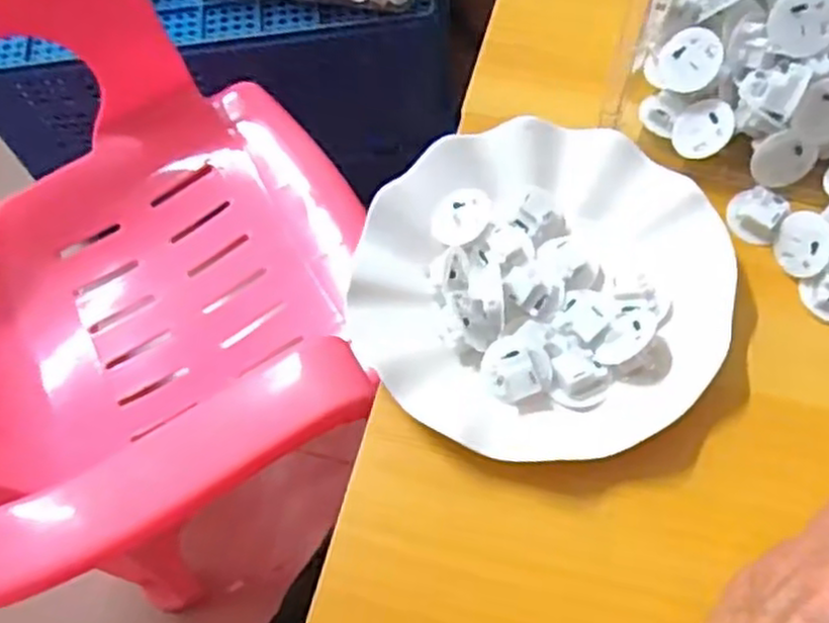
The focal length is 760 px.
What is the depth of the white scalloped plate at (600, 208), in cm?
38.5
